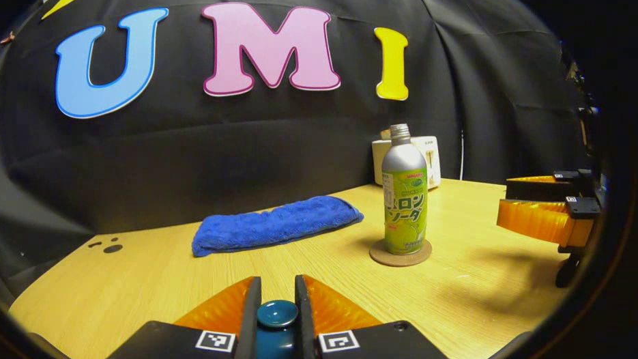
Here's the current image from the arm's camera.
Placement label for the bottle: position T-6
I want to know how far the surface at column 258, row 80 is from the camera. (in inches) Round it.

~18 inches

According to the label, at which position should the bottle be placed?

Position T-6.

Can you tell how far the spot located at column 277, row 330 is from the camera in inches? Round it.

~3 inches

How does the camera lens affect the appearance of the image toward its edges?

The image shows wide-angle distortion, with dark, curved edges at the corners.

Please tell me the depth of the surface at column 298, row 200 as seen from the camera. (in inches) Round it.

~24 inches

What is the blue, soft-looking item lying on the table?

It appears to be a folded cloth or towel.

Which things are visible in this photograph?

A bottle on a round coaster, a blue folded cloth, a white object behind the bottle, large colored letters on a black backdrop, a wooden table, and orange and black gripper parts are visible.

